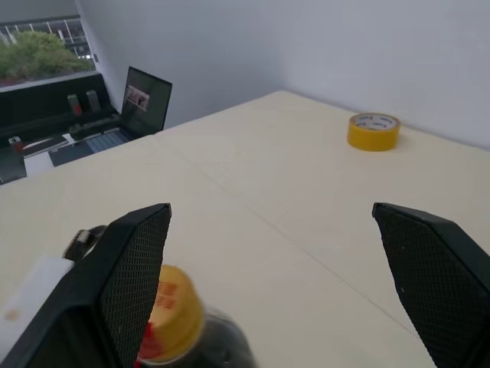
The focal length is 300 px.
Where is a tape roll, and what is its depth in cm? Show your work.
Position in the image: (373, 132)
Opposite edges: (348, 129), (397, 135)
Span in pixels = sqrt((397 - 348)**2 + (135 - 129)**2) = 49 px
Real span ~ 8.7 cm
Distance = focal length * real span / span in pixels = 300 * 8.7 / 49 = 53.3 cm
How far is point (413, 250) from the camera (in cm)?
8.0
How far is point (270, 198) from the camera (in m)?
0.46
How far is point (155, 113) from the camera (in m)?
0.93
